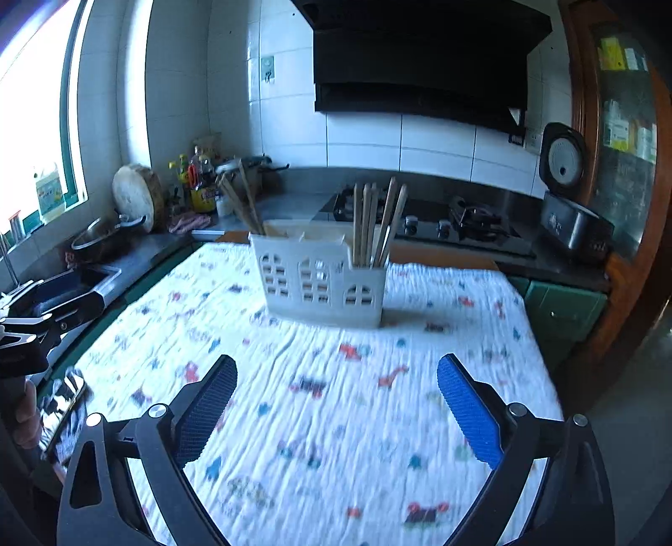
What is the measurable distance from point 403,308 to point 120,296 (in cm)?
75.0

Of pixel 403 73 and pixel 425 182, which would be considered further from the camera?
pixel 425 182

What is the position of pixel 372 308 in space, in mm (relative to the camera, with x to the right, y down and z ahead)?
(54, 33, 372)

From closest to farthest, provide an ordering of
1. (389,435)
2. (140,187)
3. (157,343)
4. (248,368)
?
(389,435) < (248,368) < (157,343) < (140,187)

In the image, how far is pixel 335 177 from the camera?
1.103 metres

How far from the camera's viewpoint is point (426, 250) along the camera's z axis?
2.052ft

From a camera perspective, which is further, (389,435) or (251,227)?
(251,227)

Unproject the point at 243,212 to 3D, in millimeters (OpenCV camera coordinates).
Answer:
(-121, -99, 321)

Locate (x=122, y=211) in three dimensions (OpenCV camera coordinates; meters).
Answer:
(-0.927, -0.327, 0.814)

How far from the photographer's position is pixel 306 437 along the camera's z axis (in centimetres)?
24.6

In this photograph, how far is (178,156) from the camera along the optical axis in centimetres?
94.0

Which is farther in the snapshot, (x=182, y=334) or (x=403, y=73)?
(x=403, y=73)

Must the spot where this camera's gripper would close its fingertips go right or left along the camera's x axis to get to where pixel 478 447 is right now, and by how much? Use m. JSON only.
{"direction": "right", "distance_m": 0.046}

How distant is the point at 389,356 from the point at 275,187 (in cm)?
108.4

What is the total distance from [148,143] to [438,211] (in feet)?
4.064

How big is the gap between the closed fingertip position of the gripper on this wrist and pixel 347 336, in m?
0.255

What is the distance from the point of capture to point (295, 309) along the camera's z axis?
1.303 feet

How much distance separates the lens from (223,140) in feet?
3.664

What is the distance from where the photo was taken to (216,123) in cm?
106.8

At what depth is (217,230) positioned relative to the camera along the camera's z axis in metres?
0.805

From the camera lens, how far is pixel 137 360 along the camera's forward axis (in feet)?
1.055

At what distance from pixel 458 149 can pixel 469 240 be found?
1.648ft

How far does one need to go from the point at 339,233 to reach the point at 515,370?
340 millimetres

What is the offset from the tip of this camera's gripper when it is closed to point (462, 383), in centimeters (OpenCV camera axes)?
(4.6, 0.0, -4.6)

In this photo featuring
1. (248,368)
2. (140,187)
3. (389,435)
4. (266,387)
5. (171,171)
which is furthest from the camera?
(171,171)

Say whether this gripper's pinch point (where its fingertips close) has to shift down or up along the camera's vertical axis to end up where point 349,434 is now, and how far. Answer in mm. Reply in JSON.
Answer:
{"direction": "down", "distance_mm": 126}

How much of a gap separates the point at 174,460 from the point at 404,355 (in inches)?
13.14
